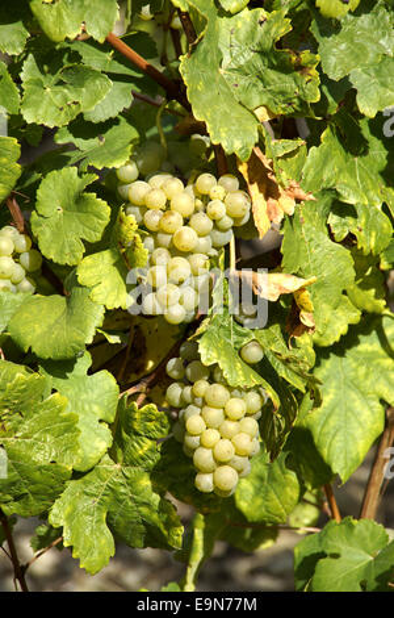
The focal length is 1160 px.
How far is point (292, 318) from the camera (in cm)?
95.1
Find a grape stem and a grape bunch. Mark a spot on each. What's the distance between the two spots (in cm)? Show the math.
Grape stem: at (149, 70), depth ≈ 95.5 cm
Grape bunch: at (181, 234), depth ≈ 89.8 cm
Gap in the image plane ≈ 14.2 cm
Depth gap = 95.5 − 89.8 = 5.7 cm
Straight-line distance = √(gap in the image plane² + depth gap²) = √(14.2² + 5.7²) = 15.3 cm
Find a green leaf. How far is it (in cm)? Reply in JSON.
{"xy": [120, 496], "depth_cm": 97.8}
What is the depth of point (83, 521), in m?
0.961
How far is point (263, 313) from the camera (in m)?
0.955
